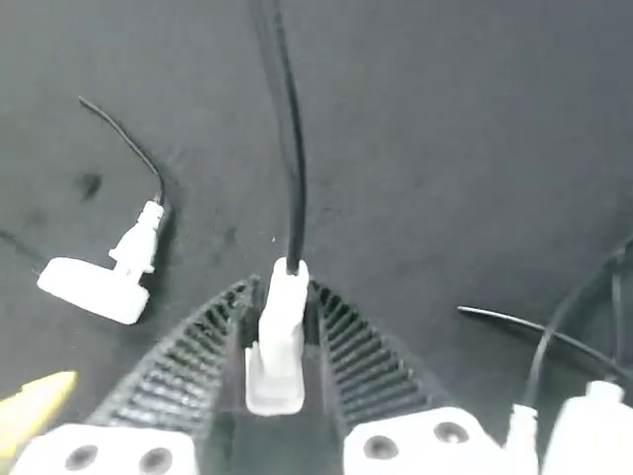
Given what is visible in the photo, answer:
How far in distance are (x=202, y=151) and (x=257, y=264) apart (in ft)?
0.293

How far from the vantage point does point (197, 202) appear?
0.907 feet

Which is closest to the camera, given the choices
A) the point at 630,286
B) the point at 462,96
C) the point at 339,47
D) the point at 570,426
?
the point at 570,426

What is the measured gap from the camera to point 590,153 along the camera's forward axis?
0.235 meters

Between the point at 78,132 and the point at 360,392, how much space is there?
30.8 cm

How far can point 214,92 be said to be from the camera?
30.8 cm

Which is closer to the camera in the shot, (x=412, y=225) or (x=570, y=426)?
(x=570, y=426)

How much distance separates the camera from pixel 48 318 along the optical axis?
268 mm

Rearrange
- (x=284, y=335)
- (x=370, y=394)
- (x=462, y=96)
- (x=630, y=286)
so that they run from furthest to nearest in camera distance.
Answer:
(x=462, y=96)
(x=630, y=286)
(x=284, y=335)
(x=370, y=394)

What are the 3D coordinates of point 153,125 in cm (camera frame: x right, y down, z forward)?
(-10.7, -7.2, 30.8)

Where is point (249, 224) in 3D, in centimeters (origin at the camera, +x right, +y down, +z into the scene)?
(-3.6, -0.4, 26.3)

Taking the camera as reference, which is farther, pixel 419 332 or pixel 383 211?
pixel 383 211

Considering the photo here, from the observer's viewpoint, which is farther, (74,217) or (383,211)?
(74,217)

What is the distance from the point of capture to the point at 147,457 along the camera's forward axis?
72mm

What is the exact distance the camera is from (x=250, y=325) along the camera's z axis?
0.117 meters

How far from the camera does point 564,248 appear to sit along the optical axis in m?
0.220

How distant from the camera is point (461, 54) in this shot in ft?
0.905

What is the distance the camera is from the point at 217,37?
0.327 meters

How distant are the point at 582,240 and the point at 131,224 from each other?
0.251m

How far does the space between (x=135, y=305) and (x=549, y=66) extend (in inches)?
10.66

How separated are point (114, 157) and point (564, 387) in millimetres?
291

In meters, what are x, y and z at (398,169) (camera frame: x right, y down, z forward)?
(0.050, -0.035, 0.256)

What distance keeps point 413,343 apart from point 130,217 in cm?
18.7
